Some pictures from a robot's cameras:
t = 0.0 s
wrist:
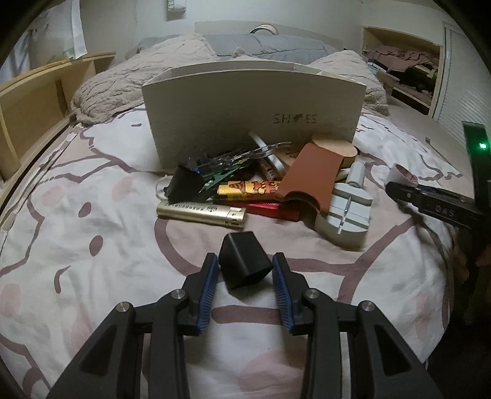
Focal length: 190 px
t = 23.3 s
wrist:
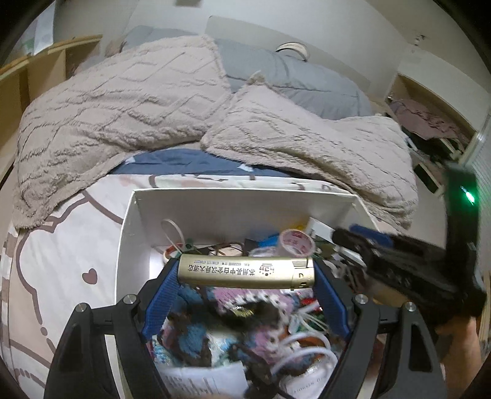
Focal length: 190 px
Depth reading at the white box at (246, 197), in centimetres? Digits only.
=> 20.8
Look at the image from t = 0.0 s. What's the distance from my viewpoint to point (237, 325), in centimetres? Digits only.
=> 9.7
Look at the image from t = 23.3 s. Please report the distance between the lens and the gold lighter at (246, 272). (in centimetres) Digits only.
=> 10.2
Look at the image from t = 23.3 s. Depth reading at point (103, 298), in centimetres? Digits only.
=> 17.4
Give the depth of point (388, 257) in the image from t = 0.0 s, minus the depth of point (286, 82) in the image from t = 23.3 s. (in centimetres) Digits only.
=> -47.5
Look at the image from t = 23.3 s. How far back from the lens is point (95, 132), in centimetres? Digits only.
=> 24.9
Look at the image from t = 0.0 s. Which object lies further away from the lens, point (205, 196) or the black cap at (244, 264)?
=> point (205, 196)
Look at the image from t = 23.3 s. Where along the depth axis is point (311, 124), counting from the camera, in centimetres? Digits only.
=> 48.6
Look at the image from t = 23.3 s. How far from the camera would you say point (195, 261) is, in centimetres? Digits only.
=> 10.7
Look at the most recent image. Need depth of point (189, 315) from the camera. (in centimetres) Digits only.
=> 13.9
